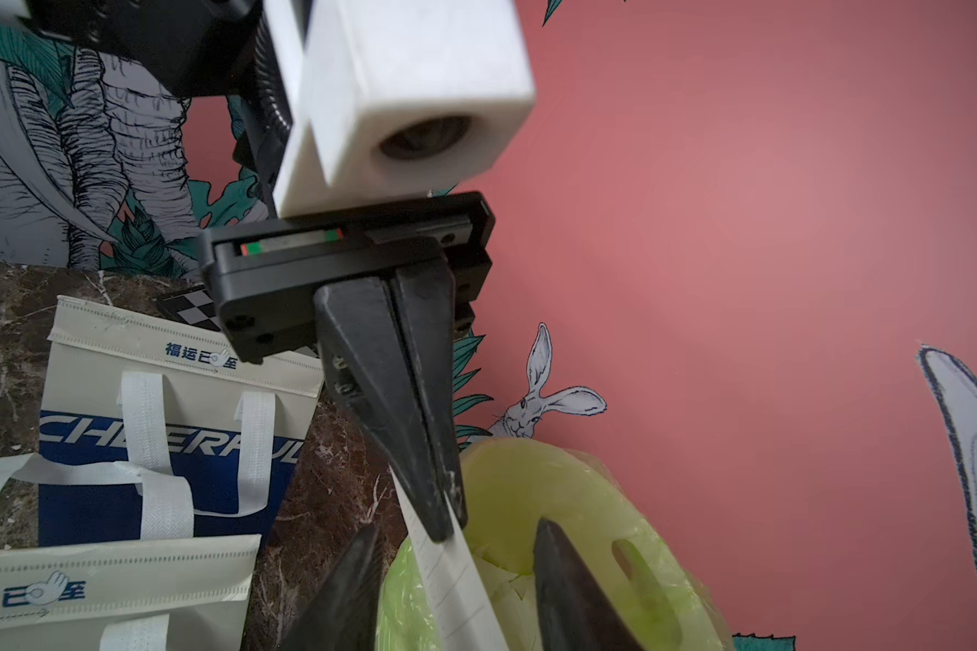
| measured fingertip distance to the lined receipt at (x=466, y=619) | 27 mm |
